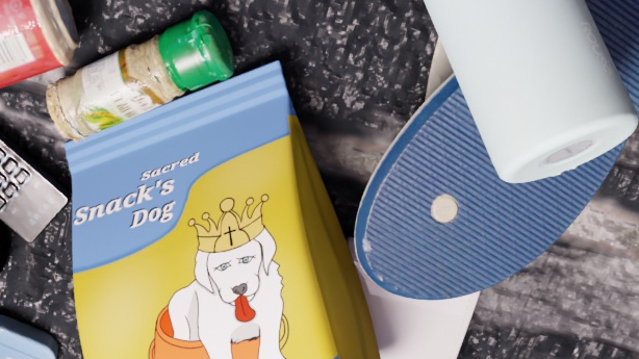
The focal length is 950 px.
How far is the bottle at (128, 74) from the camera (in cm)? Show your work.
Endpoints: (53, 122), (229, 38)
Actual size ≈ 11.5 cm
Size in the image = sqrt((229 - 53)^2 + (122 - 38)^2) = 195 px
Depth = focal length * actual size / size in the image = 950 * 11.5 / 195 = 56.0 cm
